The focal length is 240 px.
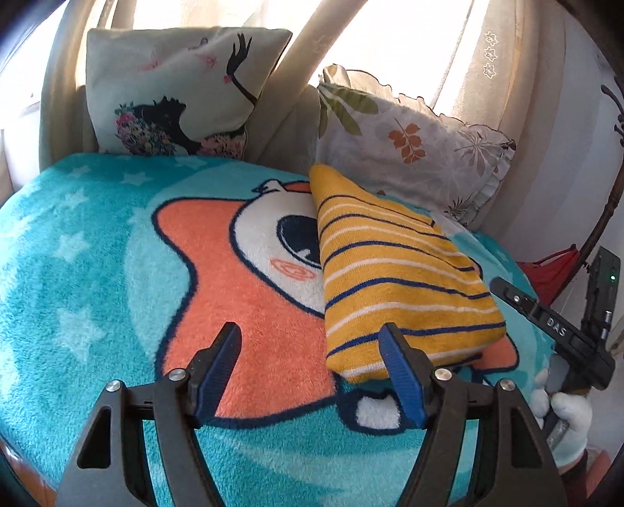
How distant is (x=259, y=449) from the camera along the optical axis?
11.2 centimetres

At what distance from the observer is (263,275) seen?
22.4cm

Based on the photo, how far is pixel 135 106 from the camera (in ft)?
0.805

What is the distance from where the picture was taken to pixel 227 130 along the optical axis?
346 millimetres

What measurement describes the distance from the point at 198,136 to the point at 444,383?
438 millimetres

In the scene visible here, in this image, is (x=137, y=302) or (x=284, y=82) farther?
(x=284, y=82)

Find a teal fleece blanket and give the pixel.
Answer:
[78, 242]

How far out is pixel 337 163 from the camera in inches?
17.02

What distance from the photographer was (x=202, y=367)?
0.245 ft

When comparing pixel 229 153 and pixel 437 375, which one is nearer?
pixel 437 375

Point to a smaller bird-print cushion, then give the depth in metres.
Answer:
(176, 90), 0.248 metres

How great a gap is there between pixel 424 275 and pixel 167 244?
25.2 cm

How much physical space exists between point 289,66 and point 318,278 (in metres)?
0.370

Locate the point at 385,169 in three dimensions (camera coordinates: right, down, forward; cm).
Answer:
(14.5, -17.8, 42.3)

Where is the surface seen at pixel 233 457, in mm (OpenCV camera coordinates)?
(-46, 118, 103)

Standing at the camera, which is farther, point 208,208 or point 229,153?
point 229,153

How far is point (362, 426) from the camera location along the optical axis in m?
0.141

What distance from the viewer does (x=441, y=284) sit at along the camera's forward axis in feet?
0.677

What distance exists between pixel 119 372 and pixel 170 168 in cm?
33.4
